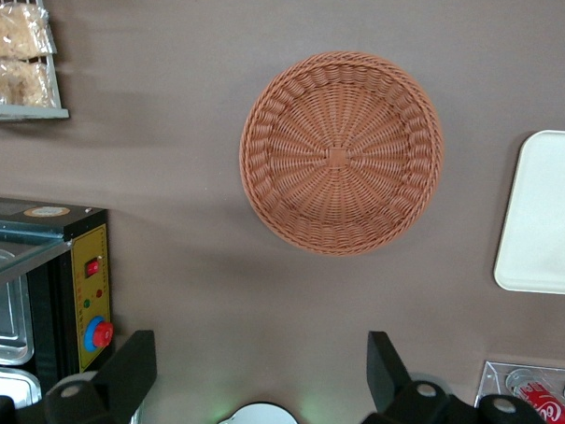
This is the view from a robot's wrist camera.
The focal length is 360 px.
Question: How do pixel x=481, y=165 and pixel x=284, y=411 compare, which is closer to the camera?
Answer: Pixel x=481, y=165

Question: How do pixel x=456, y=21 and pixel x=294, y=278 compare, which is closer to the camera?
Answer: Pixel x=456, y=21

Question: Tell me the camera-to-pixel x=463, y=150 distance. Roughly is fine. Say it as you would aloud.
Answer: Twenty-two inches

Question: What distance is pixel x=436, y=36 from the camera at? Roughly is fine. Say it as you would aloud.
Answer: Twenty-one inches

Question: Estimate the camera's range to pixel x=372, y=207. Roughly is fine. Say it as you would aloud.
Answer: Twenty-three inches

